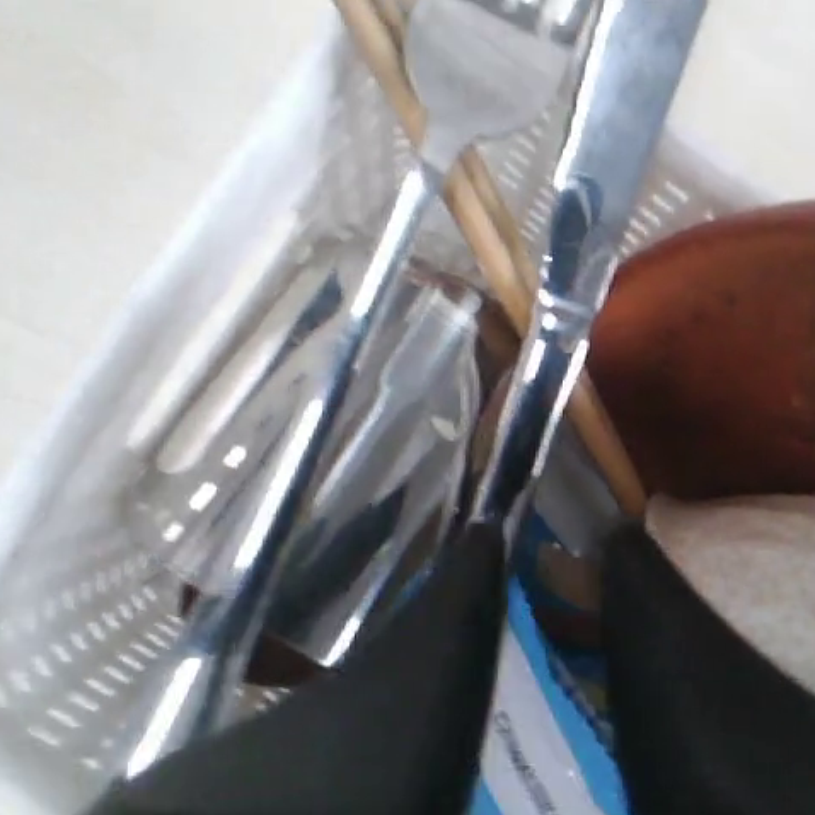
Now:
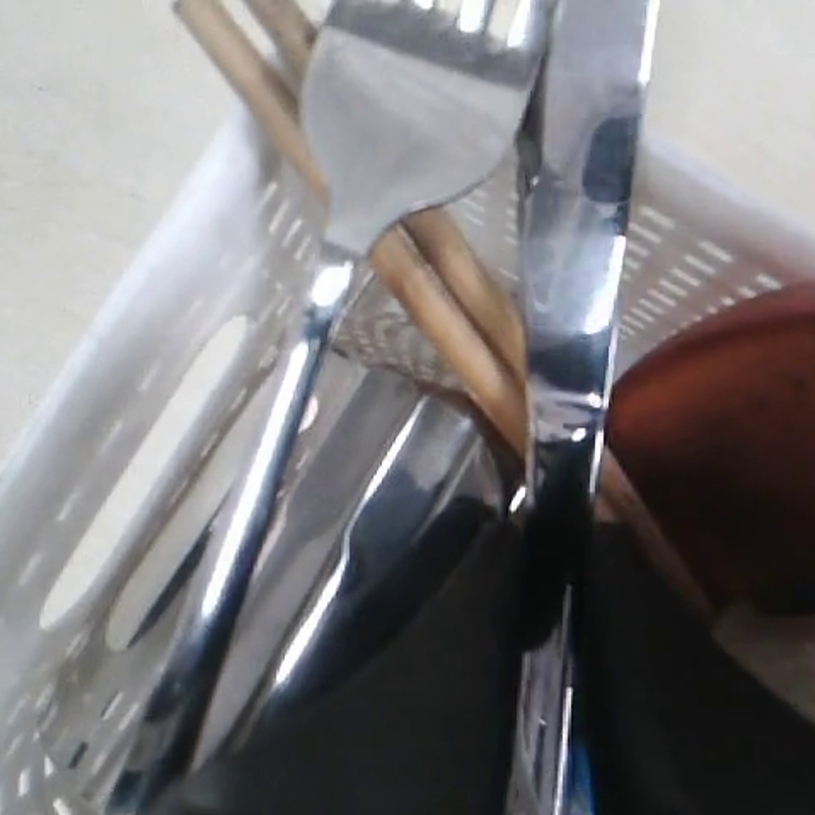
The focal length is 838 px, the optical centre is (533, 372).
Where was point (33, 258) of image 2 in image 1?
[94, 169]
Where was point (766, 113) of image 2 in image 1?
[720, 103]
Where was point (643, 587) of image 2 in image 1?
on the gripper
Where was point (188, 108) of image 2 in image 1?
[235, 53]
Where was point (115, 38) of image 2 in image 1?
out of view
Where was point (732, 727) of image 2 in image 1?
on the gripper
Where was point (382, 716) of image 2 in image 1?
on the gripper
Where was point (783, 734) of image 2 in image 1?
on the gripper
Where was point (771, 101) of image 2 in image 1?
[725, 93]
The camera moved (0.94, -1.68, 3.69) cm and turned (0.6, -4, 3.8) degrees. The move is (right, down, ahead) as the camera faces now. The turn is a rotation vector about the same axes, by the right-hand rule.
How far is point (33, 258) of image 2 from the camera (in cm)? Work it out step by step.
Same point in image 1: (94, 169)
Lens distortion: small
Corrected for the turn = (94, 169) rotated by (-0.6, 4, -3.8) degrees = (155, 211)
Disparity in x = 155 − 33 = 122 px
Pixels from centre = 155 − 533 = -378 px
Depth = (focal length × move right − pixels from centre × move ahead) / disparity = (838 × 0.94 − (-378) × 3.69) / 122 = (787.72 − (-1394.82)) / 122 = 2182.54 / 122 = 17.9 cm
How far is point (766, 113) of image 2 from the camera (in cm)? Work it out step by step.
Same point in image 1: (720, 103)
Lens distortion: small
Corrected for the turn = (720, 103) rotated by (-0.6, 4, -3.8) degrees = (763, 94)
Disparity in y = 94 − 113 = -19 px
Pixels from centre = 94 − 372 = -278 px
Depth = (focal length × move down − pixels from centre × move ahead) / disparity = (838 × (-1.68) − (-278) × 3.69) / (-19) = (-1407.84 − (-1025.82)) / (-19) = -382.02 / (-19) = 20.1 cm
